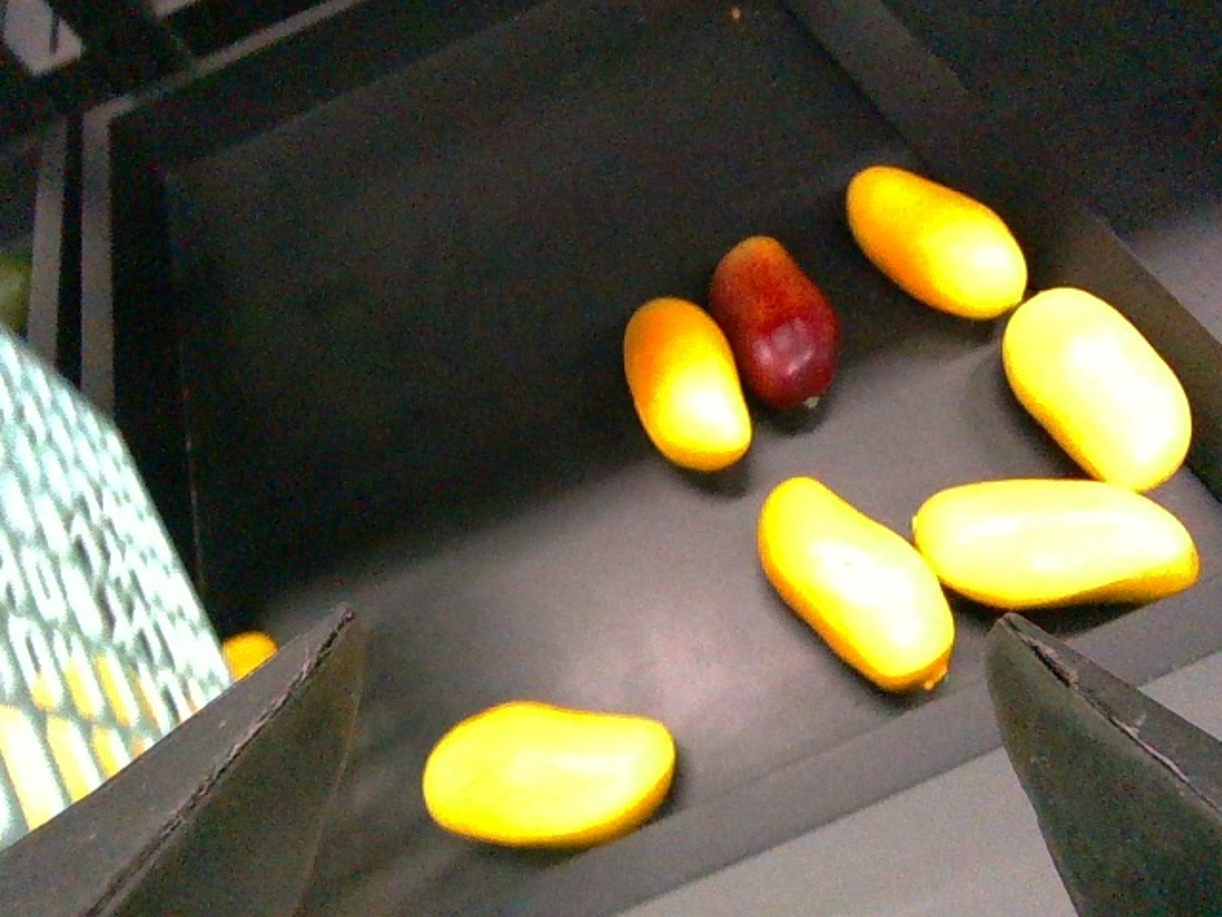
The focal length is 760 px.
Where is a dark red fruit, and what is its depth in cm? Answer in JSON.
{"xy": [774, 318], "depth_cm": 43.1}
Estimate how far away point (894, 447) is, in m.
0.426
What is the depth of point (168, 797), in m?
0.065
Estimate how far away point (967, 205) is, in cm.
43.9
